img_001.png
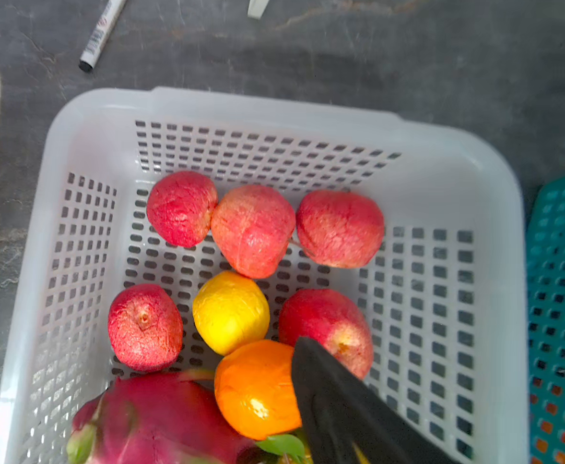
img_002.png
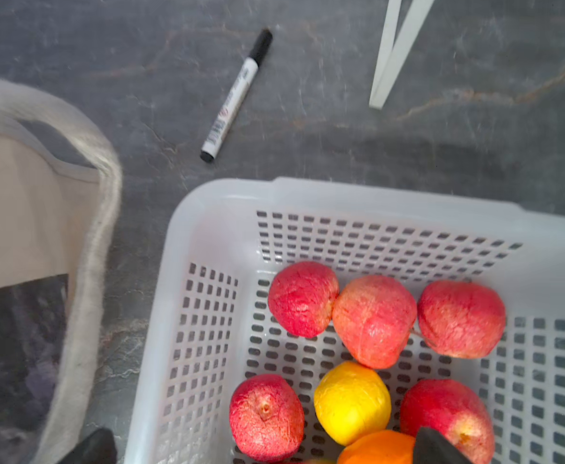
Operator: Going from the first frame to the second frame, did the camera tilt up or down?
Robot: up
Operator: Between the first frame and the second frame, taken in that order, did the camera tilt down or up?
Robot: up
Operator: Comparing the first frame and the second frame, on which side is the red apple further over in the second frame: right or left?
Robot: right
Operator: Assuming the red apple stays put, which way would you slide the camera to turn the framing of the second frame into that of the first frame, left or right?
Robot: right
